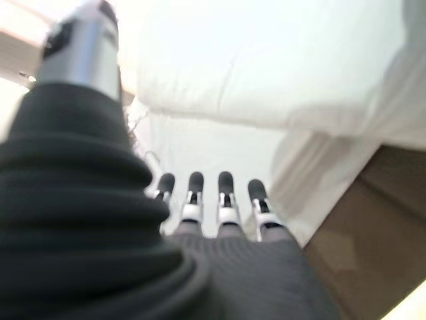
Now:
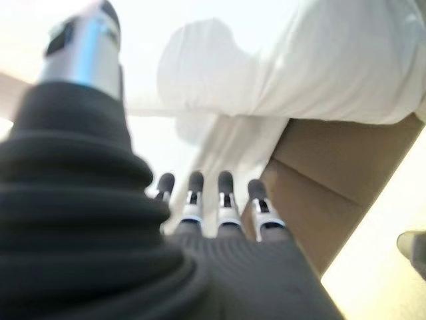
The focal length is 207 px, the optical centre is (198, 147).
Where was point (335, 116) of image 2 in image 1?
out of view
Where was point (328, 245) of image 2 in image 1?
[414, 271]
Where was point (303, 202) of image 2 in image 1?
[391, 224]
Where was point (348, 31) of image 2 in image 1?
out of view
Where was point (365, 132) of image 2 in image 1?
out of view
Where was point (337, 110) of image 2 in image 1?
out of view
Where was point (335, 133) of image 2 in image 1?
out of view
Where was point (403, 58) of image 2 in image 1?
out of view
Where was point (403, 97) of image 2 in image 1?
out of view
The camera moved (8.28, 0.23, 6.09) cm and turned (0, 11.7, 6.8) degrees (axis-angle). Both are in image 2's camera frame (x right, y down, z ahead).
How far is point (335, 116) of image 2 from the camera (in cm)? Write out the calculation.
In image 1: out of view, so can't triangulate
Depth ≈ 28.3 cm
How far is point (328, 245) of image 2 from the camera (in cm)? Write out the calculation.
In image 1: (414, 271)
Lens distortion: too large to triangulate
Depth ≈ 35.1 cm
